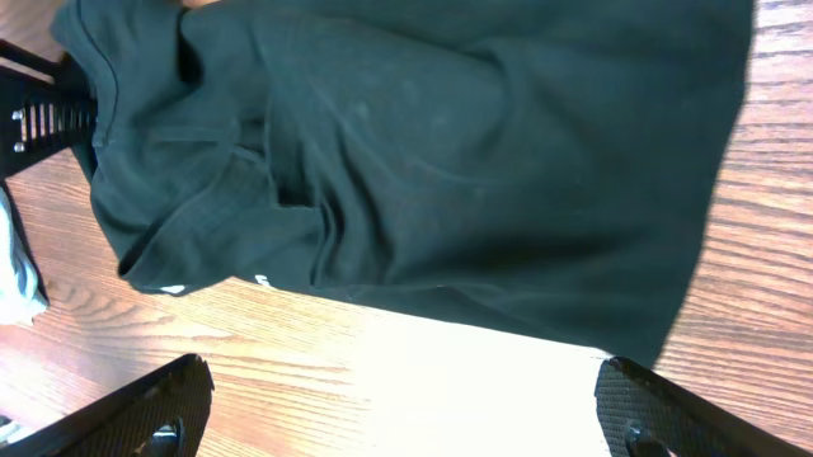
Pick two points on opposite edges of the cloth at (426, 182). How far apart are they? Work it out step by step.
Real size ≈ 34.6 cm
Edge pixels: (92, 182), (713, 182)
Size in the image = 713 − 92 = 621 px
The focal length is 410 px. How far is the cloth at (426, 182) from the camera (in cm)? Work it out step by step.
Distance = focal length × real size ÷ size in the image = 410 × 34.6 ÷ 621 = 22.8 cm
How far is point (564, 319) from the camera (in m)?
0.219
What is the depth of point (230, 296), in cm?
32.8
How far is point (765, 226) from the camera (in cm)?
17.8
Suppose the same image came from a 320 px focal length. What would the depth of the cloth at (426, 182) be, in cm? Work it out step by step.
Distance = focal length × real size ÷ size in the image = 320 × 34.6 ÷ 621 = 17.8 cm
